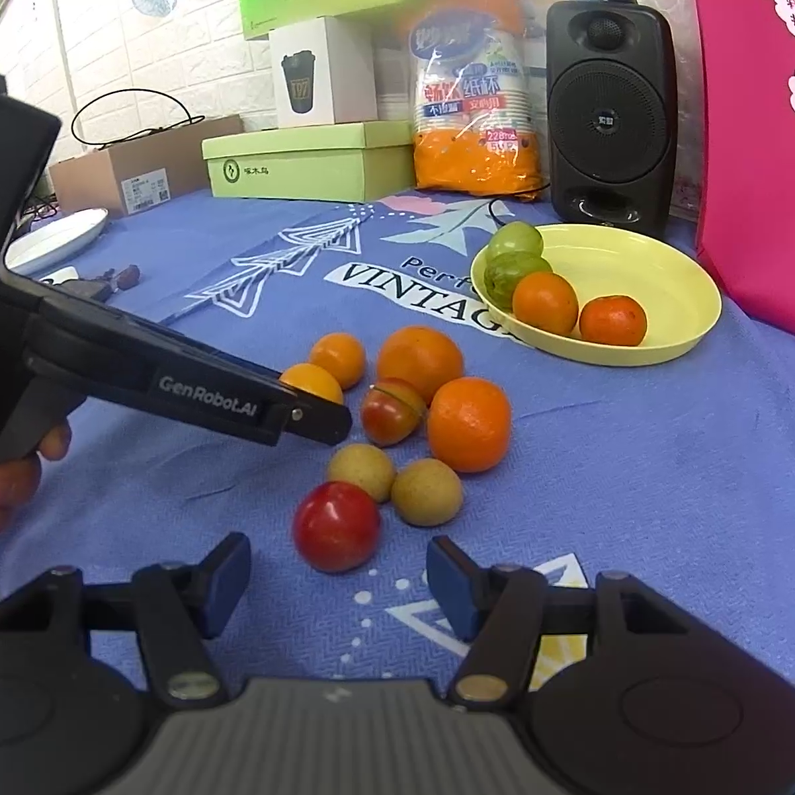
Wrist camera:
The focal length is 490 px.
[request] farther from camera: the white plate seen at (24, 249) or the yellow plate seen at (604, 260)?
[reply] the white plate
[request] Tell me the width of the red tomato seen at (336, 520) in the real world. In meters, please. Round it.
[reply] 0.03 meters
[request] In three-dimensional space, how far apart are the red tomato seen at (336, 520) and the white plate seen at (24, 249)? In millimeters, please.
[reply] 743 millimeters
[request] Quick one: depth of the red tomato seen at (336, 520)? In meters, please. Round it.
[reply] 0.16 meters
